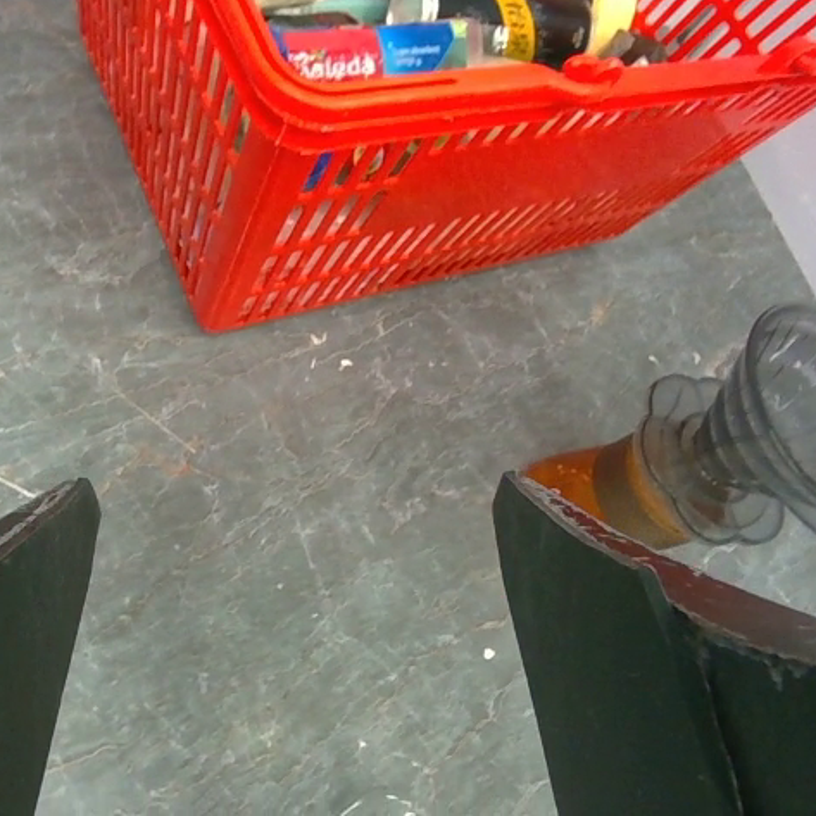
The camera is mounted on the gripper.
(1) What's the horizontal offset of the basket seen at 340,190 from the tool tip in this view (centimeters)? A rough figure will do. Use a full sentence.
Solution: The left/right displacement of the basket seen at 340,190 relative to the tool tip is 2 cm to the right.
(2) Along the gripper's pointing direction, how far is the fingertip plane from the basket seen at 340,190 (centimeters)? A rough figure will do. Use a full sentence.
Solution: To be level with the basket seen at 340,190, the gripper must still advance 21 cm.
